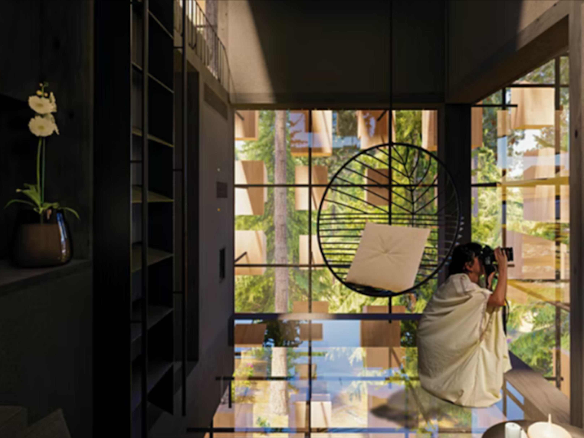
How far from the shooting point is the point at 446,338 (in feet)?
12.3

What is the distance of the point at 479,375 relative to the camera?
355cm

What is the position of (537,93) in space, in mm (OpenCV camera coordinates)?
(2780, -1415, 5312)

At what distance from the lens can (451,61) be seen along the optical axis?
16.3 ft

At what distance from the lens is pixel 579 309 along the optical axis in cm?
226

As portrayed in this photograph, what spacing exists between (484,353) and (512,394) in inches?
17.6

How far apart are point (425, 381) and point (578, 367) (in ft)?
5.50

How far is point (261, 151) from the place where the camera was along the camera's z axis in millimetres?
6150

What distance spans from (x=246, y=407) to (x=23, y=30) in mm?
2664

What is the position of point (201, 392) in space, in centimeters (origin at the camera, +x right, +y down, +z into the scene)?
(-70, 134, 375)

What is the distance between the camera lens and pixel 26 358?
170 centimetres

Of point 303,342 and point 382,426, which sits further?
point 303,342

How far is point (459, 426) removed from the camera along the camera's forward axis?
10.3 feet

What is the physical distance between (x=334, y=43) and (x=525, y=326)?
4.23m

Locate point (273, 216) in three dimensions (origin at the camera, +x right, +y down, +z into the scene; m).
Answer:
(-0.23, -0.04, 6.09)

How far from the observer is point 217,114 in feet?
16.0

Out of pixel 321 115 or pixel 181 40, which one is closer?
pixel 181 40

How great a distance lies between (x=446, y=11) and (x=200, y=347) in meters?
4.24

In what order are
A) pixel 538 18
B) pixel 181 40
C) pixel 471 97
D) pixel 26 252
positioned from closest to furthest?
1. pixel 26 252
2. pixel 538 18
3. pixel 181 40
4. pixel 471 97

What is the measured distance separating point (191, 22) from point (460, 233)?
10.9ft

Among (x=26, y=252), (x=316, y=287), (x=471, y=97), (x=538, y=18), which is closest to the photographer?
(x=26, y=252)

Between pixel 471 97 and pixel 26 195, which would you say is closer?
pixel 26 195

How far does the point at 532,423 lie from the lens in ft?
5.04
